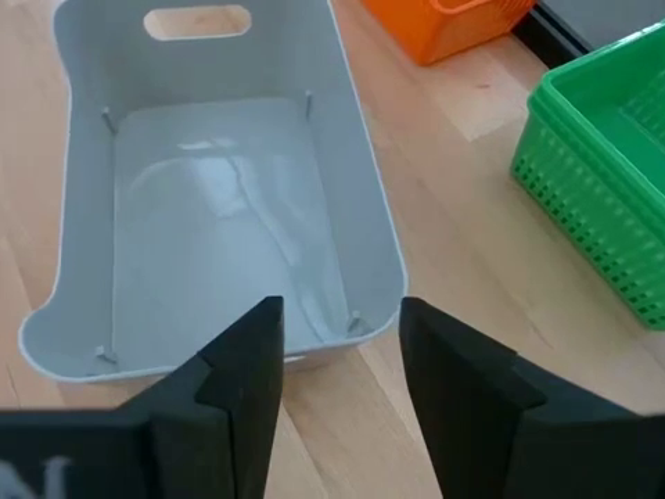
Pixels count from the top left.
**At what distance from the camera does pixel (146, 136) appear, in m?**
0.274 meters

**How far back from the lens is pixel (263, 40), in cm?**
25.9 centimeters

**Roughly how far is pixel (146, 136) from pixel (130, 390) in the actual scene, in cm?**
15.3 centimeters

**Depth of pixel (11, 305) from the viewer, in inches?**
8.7 inches

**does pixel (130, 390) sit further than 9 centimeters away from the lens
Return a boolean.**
true

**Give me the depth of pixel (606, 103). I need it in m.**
0.297 meters

